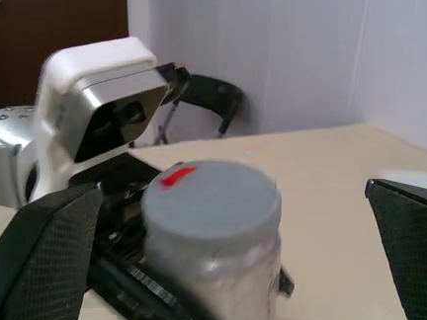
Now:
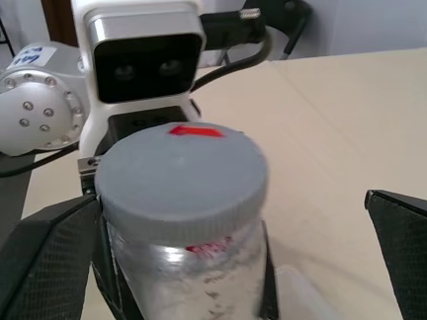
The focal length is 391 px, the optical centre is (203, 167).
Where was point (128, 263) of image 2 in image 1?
on the gripper
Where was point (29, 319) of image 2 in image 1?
on the gripper
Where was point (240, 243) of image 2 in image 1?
moved
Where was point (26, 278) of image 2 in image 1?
on the gripper
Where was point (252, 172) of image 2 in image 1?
moved
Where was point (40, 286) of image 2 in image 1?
on the gripper
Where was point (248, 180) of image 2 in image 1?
moved
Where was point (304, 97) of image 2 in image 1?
hidden
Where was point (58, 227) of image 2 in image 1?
on the gripper
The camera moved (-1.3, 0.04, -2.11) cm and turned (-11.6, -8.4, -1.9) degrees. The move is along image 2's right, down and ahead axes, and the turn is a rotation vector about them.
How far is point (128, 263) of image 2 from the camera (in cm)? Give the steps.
Same point in image 1: it moves with the camera, so can't triangulate
Estimated depth ~ 11.2 cm
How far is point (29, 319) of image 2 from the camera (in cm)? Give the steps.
Same point in image 1: it moves with the camera, so can't triangulate
Estimated depth ~ 6.2 cm
